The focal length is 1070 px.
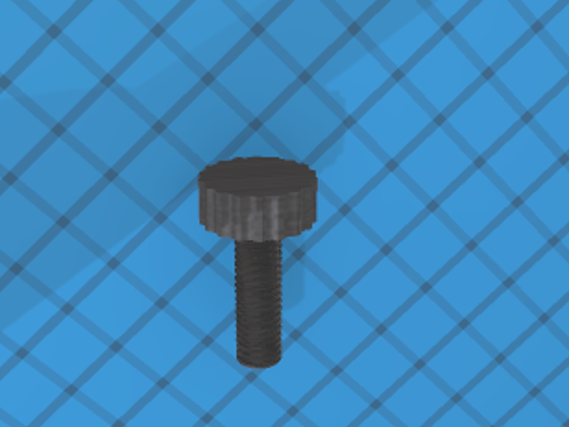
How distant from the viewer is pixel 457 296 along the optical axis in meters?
0.198

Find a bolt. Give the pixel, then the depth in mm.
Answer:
(257, 219), 164 mm

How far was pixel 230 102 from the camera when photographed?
176 millimetres

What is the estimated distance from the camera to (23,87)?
0.169m

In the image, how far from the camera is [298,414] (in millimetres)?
202

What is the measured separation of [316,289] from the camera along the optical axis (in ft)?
0.631

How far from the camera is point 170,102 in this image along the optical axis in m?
0.174

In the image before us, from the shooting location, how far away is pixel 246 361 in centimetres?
18.1
